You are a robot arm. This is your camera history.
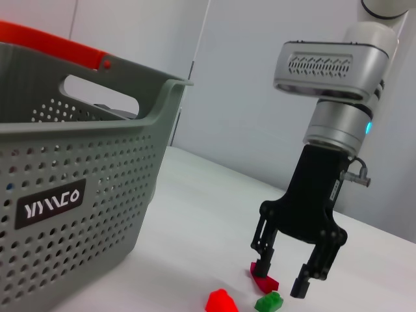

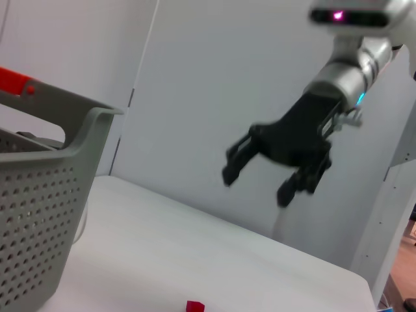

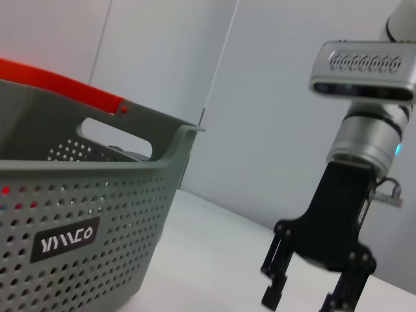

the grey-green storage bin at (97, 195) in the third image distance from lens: 28.2 centimeters
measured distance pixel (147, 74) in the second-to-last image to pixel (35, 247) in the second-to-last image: 63.4 centimeters
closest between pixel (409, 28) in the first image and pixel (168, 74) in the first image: pixel (168, 74) in the first image
